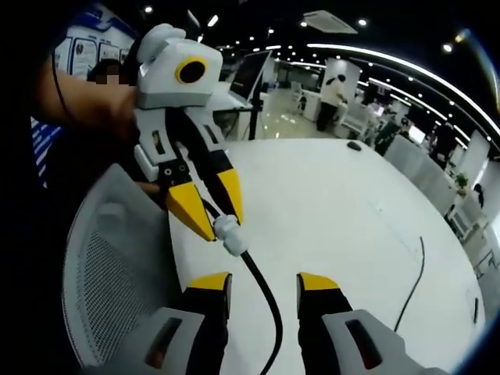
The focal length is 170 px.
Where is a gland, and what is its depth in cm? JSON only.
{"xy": [232, 238], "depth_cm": 11.4}
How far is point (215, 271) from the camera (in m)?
0.263
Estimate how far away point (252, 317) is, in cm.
21.0
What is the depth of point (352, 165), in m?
0.661
